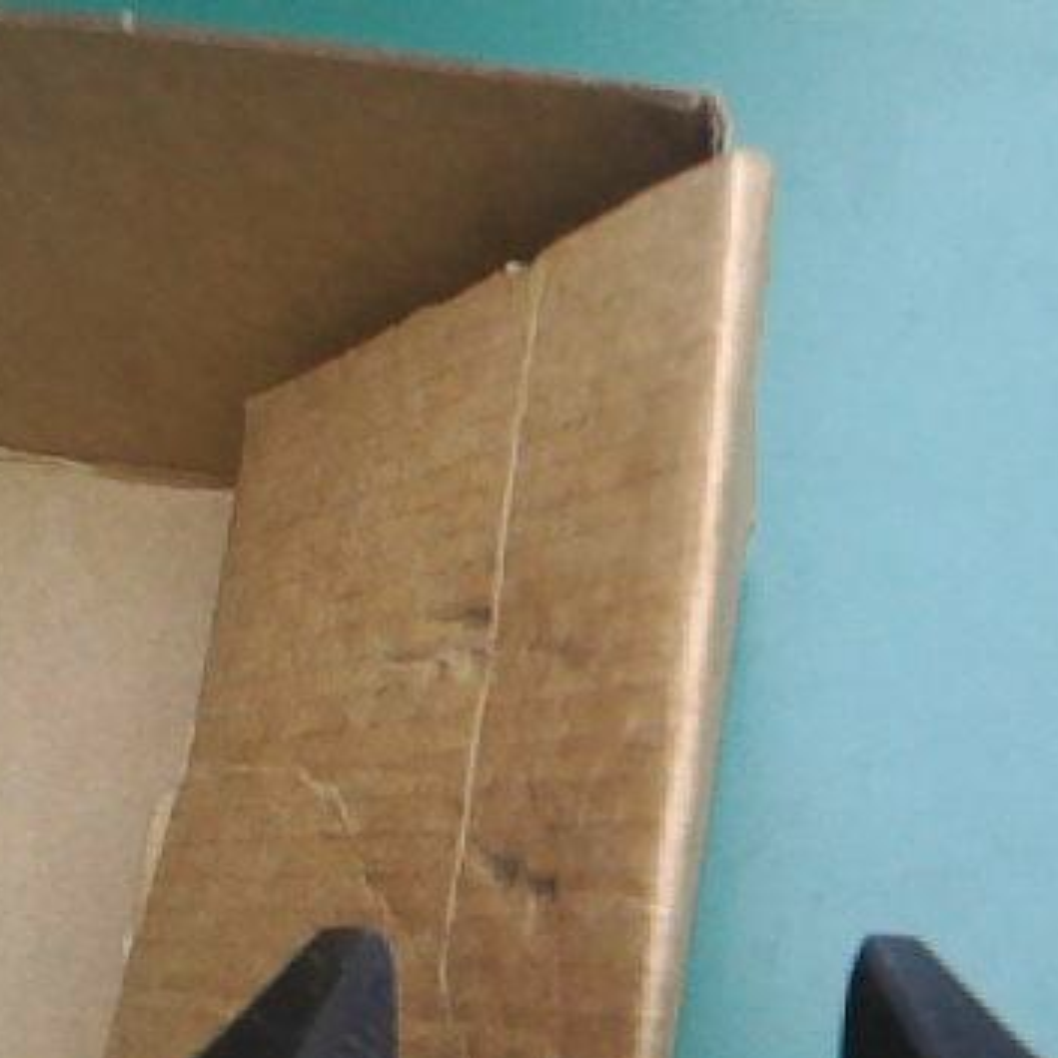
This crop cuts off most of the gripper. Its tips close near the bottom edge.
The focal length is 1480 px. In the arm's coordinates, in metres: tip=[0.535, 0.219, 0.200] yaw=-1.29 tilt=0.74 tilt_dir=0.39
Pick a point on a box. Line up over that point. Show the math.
Box: pixel (199, 448)
Spot straight below the gripper: (621, 1048)
Gap right in the image: about -0.079 m
Gap up in the image: about 0.106 m
Image right, in the arm's axes = (cos(yaw), sin(yaw)) = (cos(-1.29), sin(-1.29)) = (0.277, -0.961)
Image up, in the arm's axes = (-sin(yaw), cos(yaw)) = (0.961, 0.277)
Move = gap right * image right + gap up * image up = -0.079 * (0.277, -0.961) + 0.106 * (0.961, 0.277) = (0.080, 0.105) m
Target = tip + move = (0.535, 0.219) + (0.080, 0.105) = (0.615, 0.324) m
Length of the move = sqrt(0.080^2 + 0.105^2) = 0.132 m
Lined up to begin with (within 0.02 m)? 0.132 >= 0.02, so no
